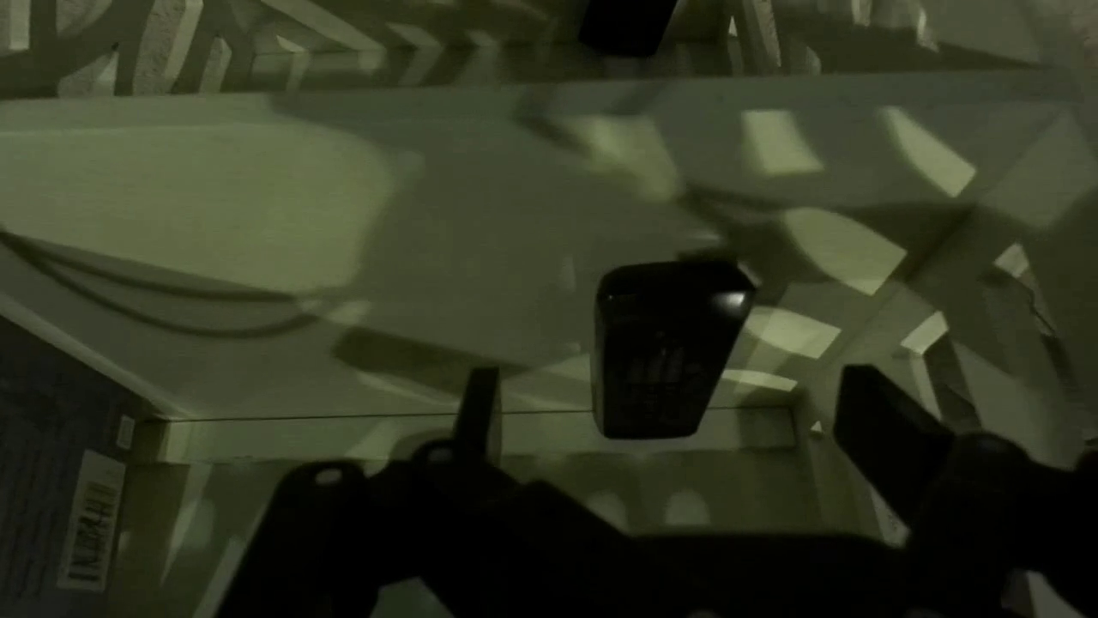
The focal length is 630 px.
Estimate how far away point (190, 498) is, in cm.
34.6
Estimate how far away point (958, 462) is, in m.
0.110
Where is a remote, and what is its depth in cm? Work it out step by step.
Location: (661, 353)
Edge pixels: (593, 347), (731, 351)
Apparent size = √((731 − 593)² + (351 − 347)²) = 138 px
Actual size ≈ 5.1 cm
Depth = focal length × actual size / apparent size = 630 × 5.1 / 138 = 23.3 cm
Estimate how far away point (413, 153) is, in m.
0.166
